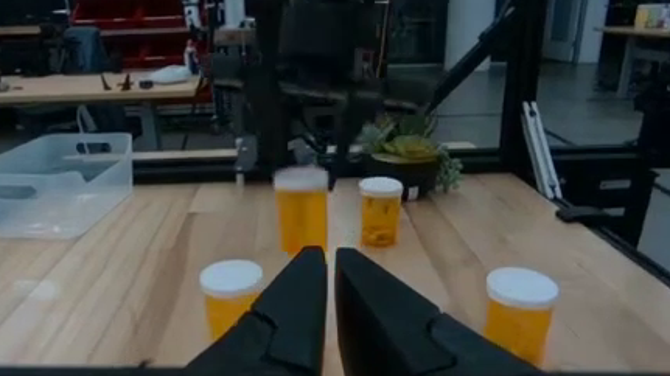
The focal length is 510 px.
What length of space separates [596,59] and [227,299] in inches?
214.55

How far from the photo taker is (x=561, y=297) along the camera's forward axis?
461 millimetres

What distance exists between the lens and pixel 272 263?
513 mm

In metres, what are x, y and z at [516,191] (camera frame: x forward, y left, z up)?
(0.712, -0.247, -0.005)

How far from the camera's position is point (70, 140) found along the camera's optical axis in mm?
711

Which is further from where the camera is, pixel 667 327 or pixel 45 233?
pixel 45 233

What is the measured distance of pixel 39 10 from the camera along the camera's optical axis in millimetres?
3522

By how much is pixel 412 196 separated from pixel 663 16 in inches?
173.42

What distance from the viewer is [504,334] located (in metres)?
0.356

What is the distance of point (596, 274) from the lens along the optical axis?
501mm

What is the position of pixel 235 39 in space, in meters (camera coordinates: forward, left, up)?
(2.237, 0.452, 0.669)

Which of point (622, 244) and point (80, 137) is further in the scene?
point (80, 137)

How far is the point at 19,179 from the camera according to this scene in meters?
0.539

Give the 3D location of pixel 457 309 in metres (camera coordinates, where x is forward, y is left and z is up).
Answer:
(0.439, -0.103, -0.104)

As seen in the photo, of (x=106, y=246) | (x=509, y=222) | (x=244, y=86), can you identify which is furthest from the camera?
(x=509, y=222)

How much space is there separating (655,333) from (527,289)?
0.144 meters

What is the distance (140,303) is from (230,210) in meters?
0.224

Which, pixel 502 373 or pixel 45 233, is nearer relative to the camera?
pixel 502 373

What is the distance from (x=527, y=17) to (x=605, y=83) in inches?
183.49

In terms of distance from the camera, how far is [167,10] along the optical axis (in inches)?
134.69

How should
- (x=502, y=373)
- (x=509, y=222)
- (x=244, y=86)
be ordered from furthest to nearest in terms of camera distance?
(x=509, y=222), (x=244, y=86), (x=502, y=373)

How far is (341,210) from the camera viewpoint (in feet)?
2.123

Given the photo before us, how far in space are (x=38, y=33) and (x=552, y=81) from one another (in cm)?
442.4
